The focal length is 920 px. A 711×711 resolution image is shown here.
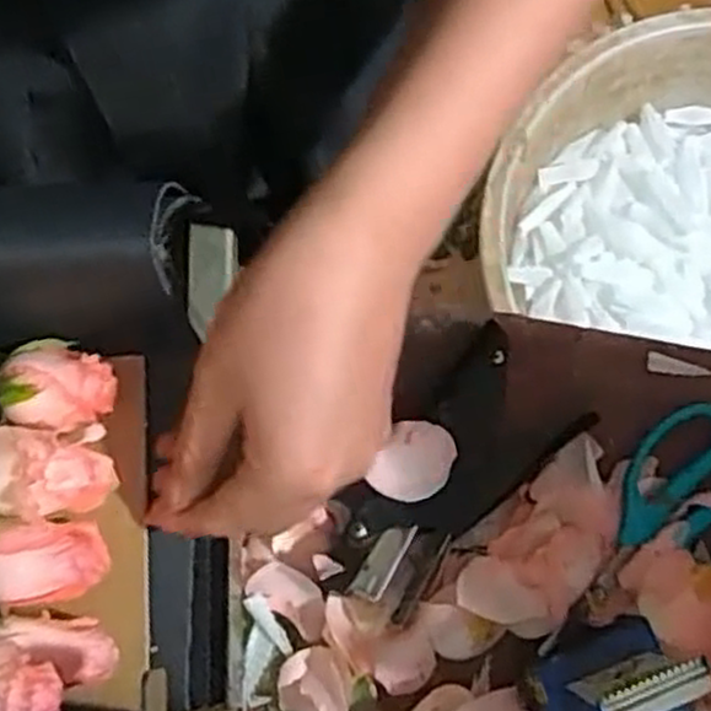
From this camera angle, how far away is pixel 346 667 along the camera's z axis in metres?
0.43

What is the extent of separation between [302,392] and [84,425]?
0.10 metres

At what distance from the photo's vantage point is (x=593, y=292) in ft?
3.59

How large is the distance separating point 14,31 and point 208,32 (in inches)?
2.82

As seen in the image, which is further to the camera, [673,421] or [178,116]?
[673,421]

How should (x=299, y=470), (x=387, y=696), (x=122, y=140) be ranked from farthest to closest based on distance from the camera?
(x=387, y=696) → (x=122, y=140) → (x=299, y=470)

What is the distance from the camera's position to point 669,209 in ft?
3.62

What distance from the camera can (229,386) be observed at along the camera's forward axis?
31.1 cm

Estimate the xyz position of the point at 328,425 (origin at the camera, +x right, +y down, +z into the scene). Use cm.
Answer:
(-0.9, 2.3, 30.4)

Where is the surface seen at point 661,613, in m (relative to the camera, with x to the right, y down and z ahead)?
(0.148, 0.125, 0.436)

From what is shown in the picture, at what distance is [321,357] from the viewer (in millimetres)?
300

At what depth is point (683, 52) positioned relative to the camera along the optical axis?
1.12 m

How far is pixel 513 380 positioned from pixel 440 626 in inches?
5.08

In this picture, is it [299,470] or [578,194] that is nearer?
[299,470]

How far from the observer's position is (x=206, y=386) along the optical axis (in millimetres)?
317

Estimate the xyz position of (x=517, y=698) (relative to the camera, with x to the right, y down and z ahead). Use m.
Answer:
(0.079, 0.166, 0.438)

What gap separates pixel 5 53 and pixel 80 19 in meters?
0.03

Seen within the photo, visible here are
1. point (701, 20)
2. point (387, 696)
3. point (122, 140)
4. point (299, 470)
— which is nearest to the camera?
point (299, 470)

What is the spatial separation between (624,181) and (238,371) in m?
0.93

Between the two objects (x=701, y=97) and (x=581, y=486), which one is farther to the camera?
(x=701, y=97)

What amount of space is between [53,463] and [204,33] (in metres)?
0.17

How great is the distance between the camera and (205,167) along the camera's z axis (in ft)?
1.30

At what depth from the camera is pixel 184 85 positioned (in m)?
0.37
